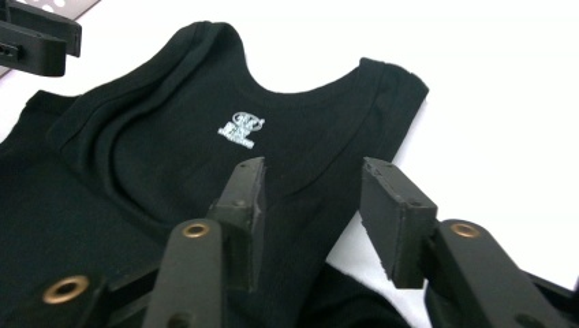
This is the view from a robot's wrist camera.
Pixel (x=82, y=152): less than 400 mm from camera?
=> yes
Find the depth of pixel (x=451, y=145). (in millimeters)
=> 175 mm
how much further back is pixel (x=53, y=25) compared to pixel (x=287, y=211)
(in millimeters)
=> 33 mm
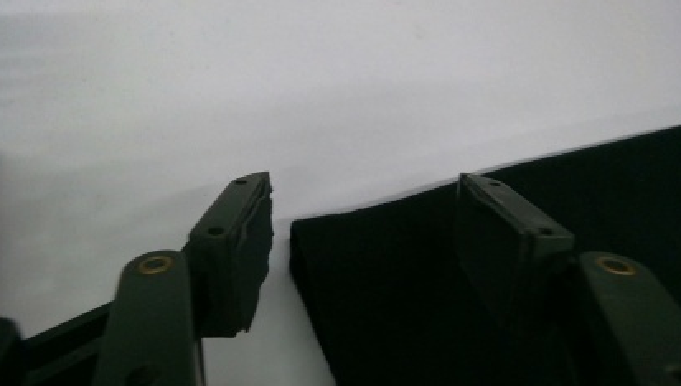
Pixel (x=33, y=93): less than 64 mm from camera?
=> no
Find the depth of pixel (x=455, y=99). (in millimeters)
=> 161 mm
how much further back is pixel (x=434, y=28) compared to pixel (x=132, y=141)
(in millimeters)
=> 49 mm
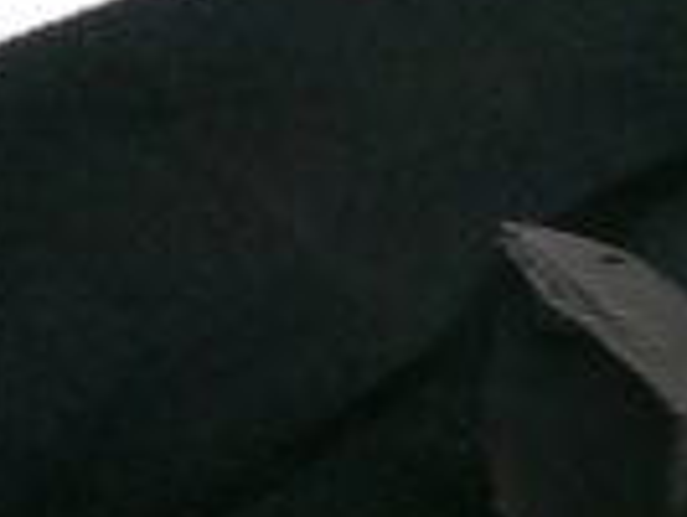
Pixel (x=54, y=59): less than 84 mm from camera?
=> no
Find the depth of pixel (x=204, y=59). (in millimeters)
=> 169 mm
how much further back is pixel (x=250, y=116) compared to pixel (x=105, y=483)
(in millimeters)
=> 43 mm
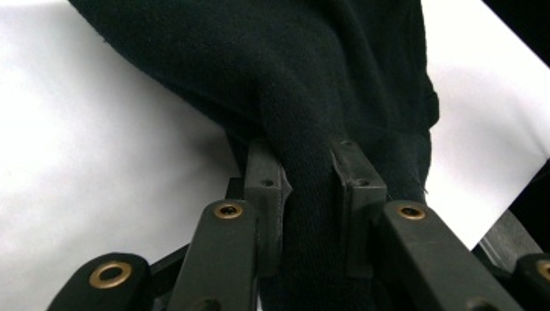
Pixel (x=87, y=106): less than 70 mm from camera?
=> no
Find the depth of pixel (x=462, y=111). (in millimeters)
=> 302 mm
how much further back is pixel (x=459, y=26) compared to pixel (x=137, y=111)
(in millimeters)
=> 223 mm
